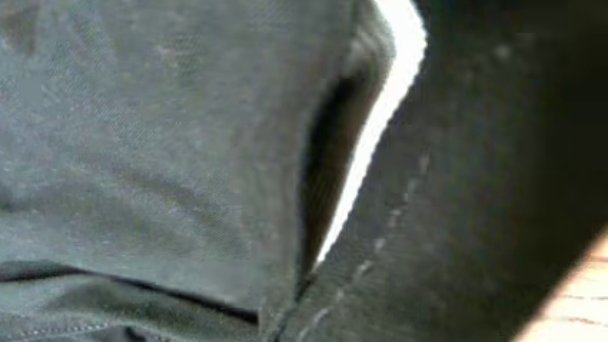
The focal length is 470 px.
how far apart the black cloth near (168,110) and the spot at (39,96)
Looks like 69 mm.
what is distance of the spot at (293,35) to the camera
Around 127 mm.
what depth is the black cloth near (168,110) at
Roughly 153 mm from the viewpoint.
